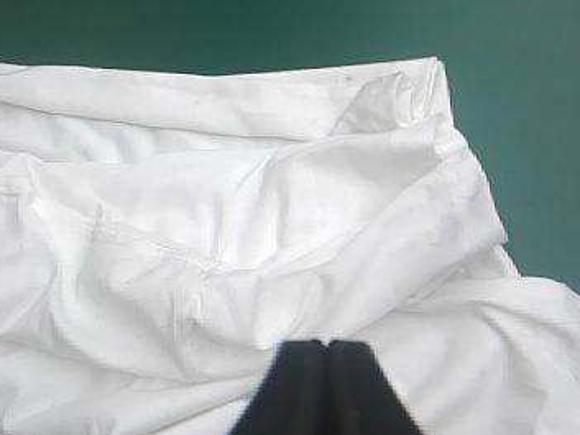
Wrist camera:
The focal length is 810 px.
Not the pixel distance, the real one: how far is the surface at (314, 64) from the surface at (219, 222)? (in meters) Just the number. 0.113
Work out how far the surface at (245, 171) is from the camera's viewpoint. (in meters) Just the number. 0.466
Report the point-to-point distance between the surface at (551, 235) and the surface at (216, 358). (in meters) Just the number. 0.186
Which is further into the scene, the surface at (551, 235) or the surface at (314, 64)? surface at (314, 64)
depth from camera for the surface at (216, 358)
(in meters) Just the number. 0.424
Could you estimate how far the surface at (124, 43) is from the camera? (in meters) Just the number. 0.520
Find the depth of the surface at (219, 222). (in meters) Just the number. 0.458
